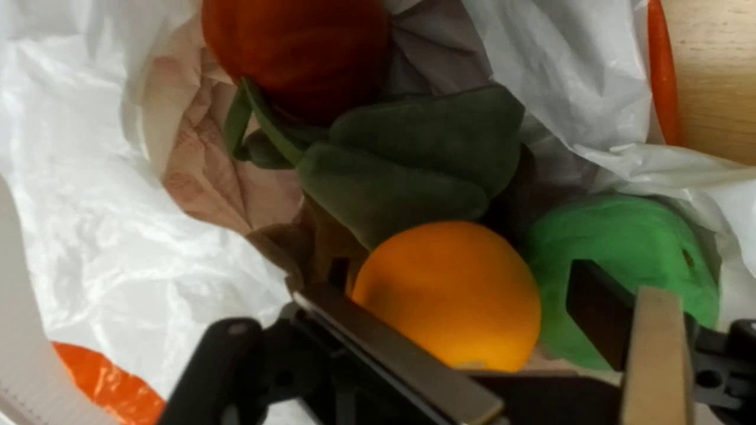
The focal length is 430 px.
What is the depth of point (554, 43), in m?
0.147
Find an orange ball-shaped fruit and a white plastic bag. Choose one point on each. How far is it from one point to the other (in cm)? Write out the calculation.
Orange ball-shaped fruit: at (449, 294), depth ≈ 13.6 cm
White plastic bag: at (147, 260), depth ≈ 14.8 cm
Offset in the image plane ≈ 10.1 cm
Depth offset = 14.8 − 13.6 = 1.2 cm
Distance = √(offset in the image plane² + depth offset²) = √(10.1² + 1.2²) = 10.2 cm
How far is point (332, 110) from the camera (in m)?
0.176
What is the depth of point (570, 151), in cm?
17.5
